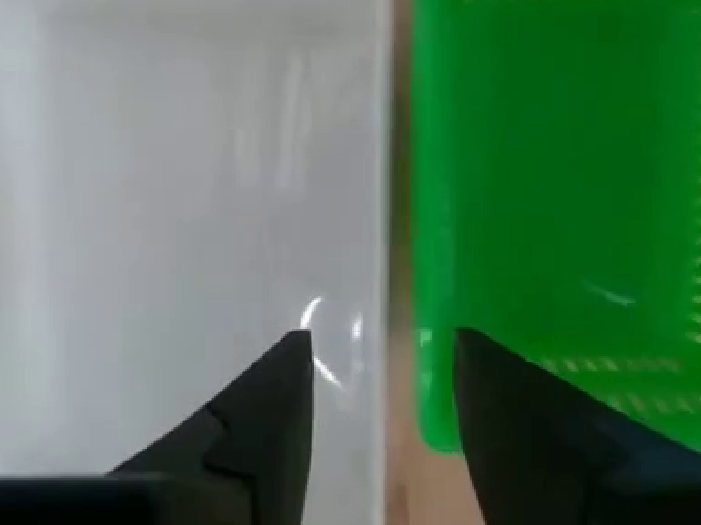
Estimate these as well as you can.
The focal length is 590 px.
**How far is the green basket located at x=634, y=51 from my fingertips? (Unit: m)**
Approx. 0.168 metres

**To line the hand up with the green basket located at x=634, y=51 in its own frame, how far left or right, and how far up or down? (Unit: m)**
Right by 0.098 metres / up by 0.050 metres

